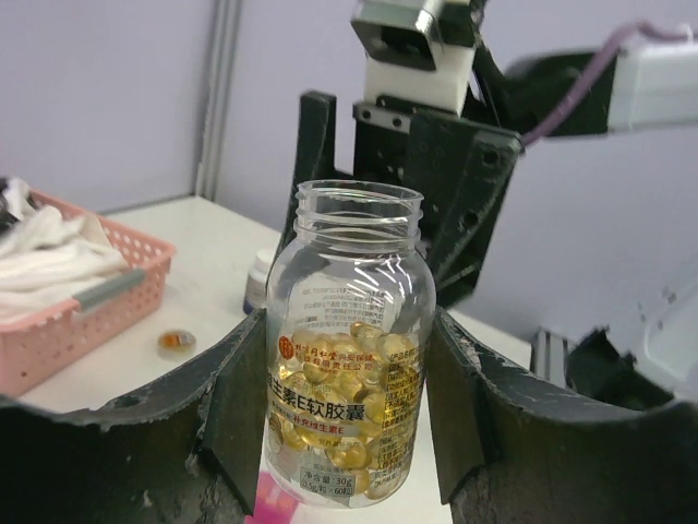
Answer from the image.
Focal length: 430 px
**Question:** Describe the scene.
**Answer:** Dark gripper fingers hold an open, clear bottle of golden softgels above a white table. A pink basket with white cloth sits at the left, and another robot arm with a dark gripper reaches in from the upper right. The wall behind is plain and pale.

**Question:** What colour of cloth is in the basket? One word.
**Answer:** White

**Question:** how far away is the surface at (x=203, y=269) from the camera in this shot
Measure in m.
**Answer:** 0.631 m.

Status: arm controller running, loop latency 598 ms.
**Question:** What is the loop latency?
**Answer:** 598 ms

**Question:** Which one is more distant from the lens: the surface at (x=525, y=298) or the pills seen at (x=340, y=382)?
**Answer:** The surface at (x=525, y=298).

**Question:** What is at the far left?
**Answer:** A pink basket

